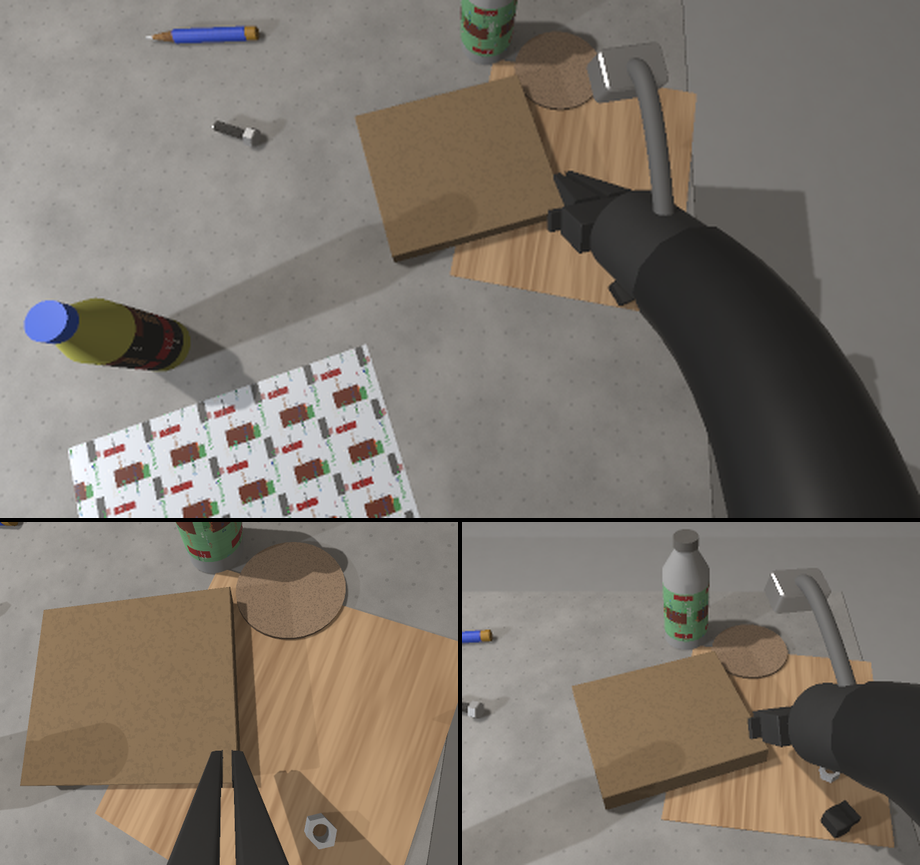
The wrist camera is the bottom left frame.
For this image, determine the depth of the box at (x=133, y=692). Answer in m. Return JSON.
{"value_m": 0.19}
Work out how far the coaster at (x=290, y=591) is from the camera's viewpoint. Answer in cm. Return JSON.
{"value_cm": 21}
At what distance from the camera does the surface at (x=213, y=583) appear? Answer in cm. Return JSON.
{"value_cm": 22}
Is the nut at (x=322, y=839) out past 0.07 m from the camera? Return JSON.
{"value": true}
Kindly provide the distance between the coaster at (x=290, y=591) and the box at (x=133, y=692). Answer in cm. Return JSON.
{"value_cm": 17}
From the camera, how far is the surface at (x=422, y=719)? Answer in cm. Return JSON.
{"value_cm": 18}
